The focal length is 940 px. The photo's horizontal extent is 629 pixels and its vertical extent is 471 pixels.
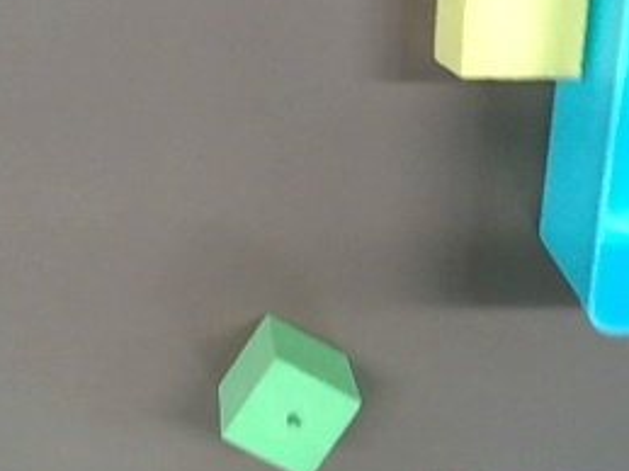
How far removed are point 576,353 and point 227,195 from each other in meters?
0.25

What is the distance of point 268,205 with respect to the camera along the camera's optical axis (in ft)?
1.88

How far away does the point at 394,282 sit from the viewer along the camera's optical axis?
602mm

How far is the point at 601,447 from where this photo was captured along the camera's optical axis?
0.66 m

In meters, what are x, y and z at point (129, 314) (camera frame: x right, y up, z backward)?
(-0.117, -0.049, -0.588)

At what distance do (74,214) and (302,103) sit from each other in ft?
0.50

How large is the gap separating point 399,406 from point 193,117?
236 mm

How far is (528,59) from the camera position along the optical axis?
0.50 m

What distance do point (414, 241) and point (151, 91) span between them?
18.7cm

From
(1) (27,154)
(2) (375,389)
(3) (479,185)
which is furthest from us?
(2) (375,389)

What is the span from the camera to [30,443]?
2.006 feet

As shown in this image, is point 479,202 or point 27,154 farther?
point 479,202

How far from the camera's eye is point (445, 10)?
526mm

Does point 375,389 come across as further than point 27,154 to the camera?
Yes

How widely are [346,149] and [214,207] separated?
8.7cm

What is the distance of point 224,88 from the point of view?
54.5 cm

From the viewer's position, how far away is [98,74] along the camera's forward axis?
53.2 cm

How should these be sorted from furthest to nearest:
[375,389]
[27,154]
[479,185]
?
[375,389] → [479,185] → [27,154]

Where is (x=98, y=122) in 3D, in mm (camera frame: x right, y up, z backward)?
(-128, 67, -543)

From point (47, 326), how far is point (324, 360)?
0.17 meters

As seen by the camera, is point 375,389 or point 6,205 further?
point 375,389

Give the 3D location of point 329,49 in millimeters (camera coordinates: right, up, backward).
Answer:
(8, 108, -545)

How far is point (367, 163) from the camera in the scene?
57.2 centimetres
